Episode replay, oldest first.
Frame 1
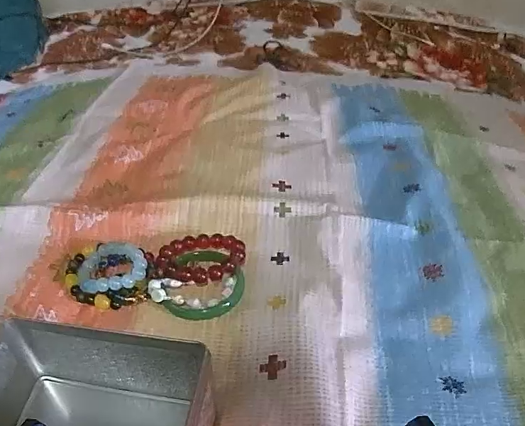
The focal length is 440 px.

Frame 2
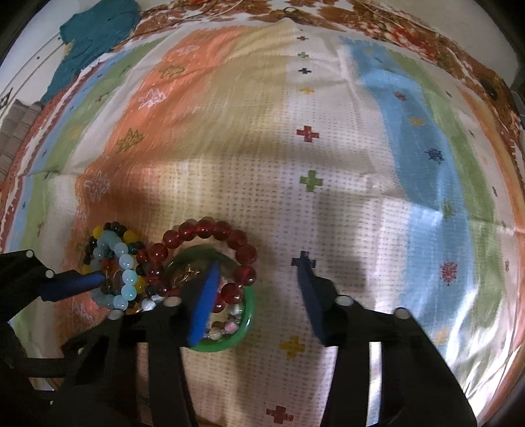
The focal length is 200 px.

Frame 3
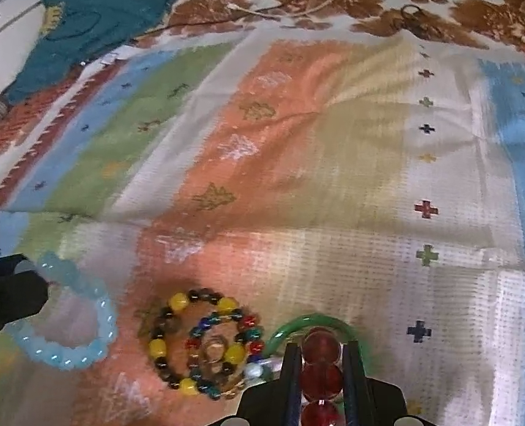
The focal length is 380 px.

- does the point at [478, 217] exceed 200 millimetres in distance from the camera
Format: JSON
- {"value": true}
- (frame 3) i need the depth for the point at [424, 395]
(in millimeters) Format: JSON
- {"value_mm": 191}
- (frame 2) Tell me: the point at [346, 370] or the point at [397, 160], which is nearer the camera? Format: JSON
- {"value": "point at [346, 370]"}
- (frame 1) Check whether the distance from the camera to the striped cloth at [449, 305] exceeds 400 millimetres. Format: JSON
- {"value": false}
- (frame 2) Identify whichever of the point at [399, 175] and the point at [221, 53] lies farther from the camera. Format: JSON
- {"value": "point at [221, 53]"}
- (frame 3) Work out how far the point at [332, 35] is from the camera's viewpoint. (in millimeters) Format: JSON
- {"value_mm": 552}
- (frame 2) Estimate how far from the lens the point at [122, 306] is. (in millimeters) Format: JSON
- {"value_mm": 106}
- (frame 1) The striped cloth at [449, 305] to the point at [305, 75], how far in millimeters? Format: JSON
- {"value_mm": 529}
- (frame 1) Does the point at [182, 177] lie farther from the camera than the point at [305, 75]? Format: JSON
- {"value": false}
